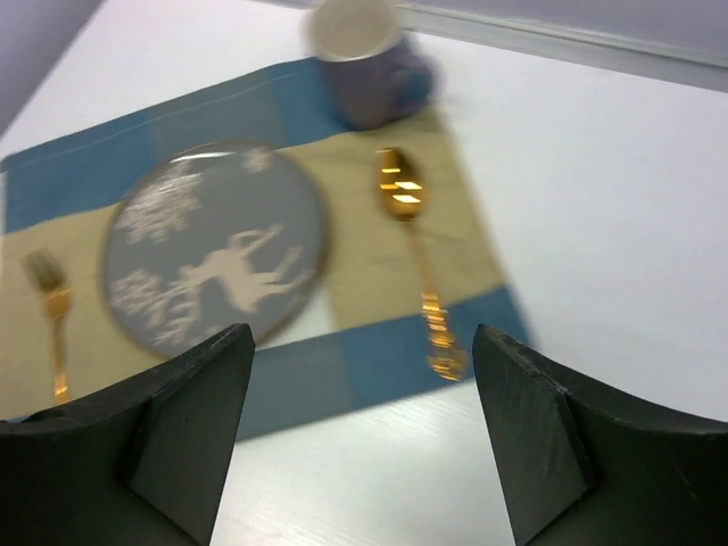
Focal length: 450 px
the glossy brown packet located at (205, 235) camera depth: no glossy brown packet visible
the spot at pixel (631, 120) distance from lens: 0.40m
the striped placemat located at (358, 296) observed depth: 0.38m
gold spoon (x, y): (421, 273)
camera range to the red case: no red case in view
